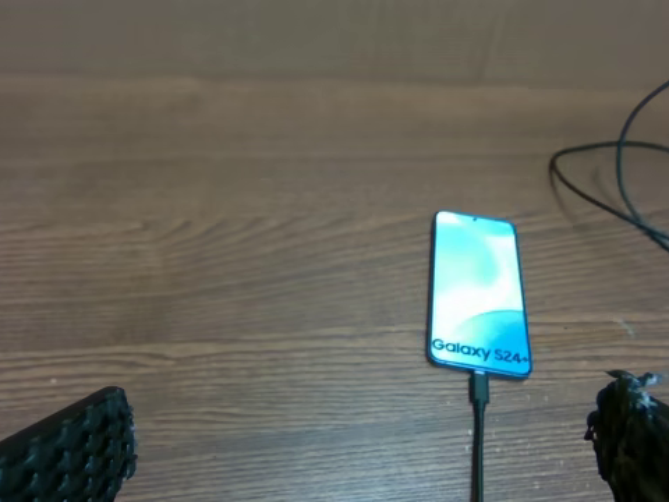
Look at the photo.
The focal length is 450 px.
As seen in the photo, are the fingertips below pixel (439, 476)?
no
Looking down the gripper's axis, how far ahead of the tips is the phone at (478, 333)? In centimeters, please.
21 cm
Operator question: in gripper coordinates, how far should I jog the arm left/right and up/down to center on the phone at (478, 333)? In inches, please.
4 in to the right, 5 in down
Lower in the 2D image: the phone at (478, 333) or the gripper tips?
the gripper tips
